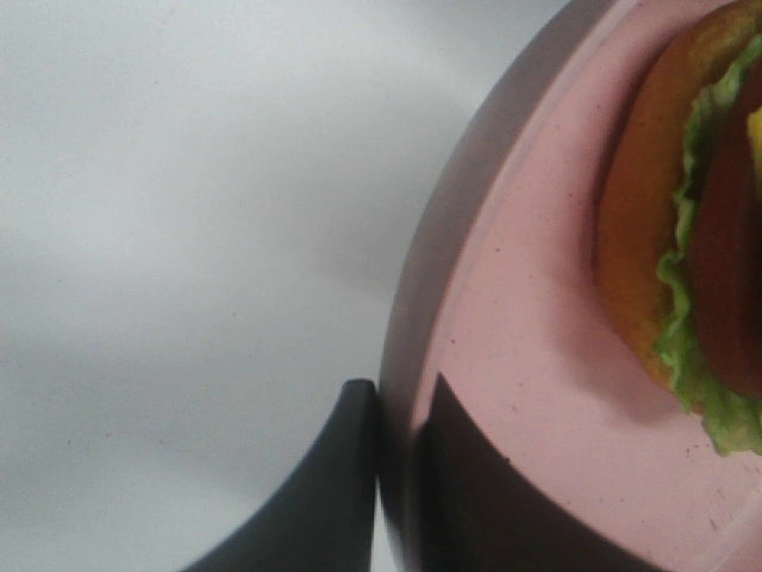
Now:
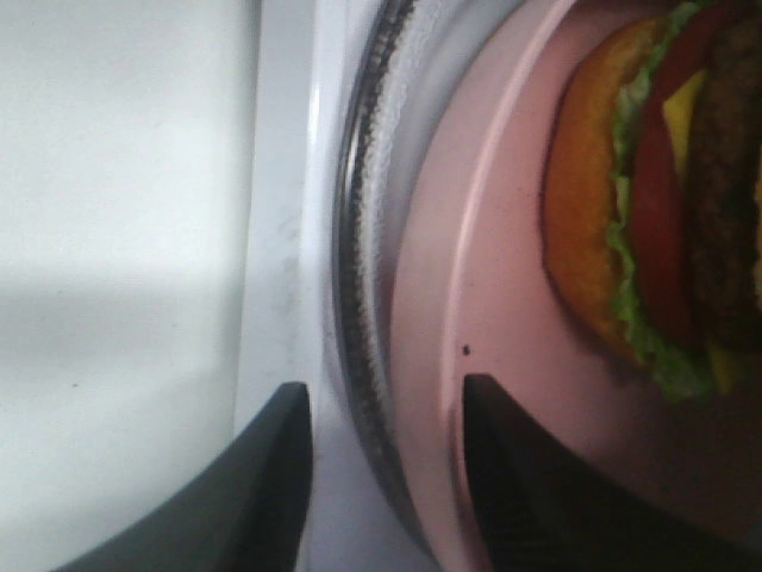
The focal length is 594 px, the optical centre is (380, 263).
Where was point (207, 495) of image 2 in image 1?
on the gripper
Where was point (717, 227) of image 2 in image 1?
out of view
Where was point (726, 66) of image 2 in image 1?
out of view
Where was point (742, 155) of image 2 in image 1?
out of view
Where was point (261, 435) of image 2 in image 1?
on the gripper
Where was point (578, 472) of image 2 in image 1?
on the gripper
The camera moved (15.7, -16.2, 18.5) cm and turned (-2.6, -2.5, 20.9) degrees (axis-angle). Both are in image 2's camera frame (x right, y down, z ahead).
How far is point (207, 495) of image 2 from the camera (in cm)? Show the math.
Match in image 1: it moves with the camera, so can't triangulate
Depth by eye ≈ 7.5 cm
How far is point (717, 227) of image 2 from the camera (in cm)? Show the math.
Match in image 1: out of view, so can't triangulate
Depth by eye ≈ 13.0 cm
